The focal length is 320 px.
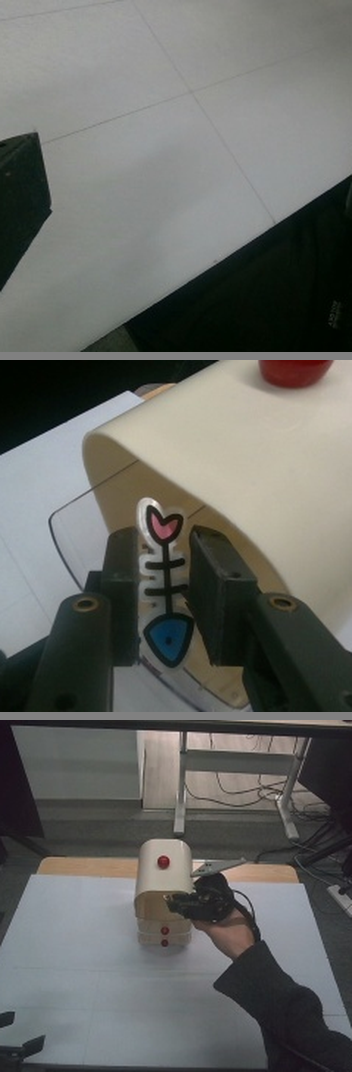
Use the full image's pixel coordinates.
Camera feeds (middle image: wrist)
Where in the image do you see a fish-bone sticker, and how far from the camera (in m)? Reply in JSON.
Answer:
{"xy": [164, 580], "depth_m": 0.088}

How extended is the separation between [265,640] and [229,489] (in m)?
0.06

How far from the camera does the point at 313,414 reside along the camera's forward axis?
13.2 centimetres

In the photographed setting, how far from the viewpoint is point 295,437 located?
12.5cm

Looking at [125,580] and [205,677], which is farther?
[205,677]

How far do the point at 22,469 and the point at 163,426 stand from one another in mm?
375

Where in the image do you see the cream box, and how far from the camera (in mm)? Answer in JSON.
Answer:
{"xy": [295, 492], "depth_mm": 113}

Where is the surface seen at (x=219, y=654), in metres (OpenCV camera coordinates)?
(0.010, 0.027, 0.074)

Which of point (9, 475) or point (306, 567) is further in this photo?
point (9, 475)

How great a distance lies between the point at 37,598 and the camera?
30.5 cm

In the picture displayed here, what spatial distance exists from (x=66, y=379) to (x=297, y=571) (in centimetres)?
54.1

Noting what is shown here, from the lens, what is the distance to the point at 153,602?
0.09 m

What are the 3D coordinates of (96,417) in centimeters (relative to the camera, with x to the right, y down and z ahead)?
(-12.8, -18.8, 49.5)

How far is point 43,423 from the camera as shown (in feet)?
1.74

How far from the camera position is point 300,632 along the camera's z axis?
0.202 feet

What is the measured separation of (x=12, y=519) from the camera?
0.37 m

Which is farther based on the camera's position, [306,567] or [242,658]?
[306,567]

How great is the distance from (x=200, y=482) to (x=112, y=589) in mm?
47

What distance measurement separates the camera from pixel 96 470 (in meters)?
0.16
